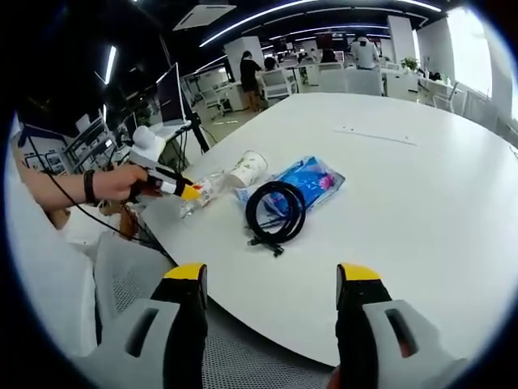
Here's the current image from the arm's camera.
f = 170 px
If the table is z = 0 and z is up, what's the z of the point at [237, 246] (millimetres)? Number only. 0
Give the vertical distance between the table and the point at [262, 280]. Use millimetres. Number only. 0
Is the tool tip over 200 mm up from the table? No
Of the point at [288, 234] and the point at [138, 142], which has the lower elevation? point at [288, 234]
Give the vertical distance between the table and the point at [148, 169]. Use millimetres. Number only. 163
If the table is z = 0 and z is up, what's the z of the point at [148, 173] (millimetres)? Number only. 157
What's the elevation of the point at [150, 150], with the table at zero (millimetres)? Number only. 191
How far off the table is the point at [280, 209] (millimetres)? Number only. 16
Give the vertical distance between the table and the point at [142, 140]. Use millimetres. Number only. 219
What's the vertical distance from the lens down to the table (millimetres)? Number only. 252
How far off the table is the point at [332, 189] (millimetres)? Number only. 16
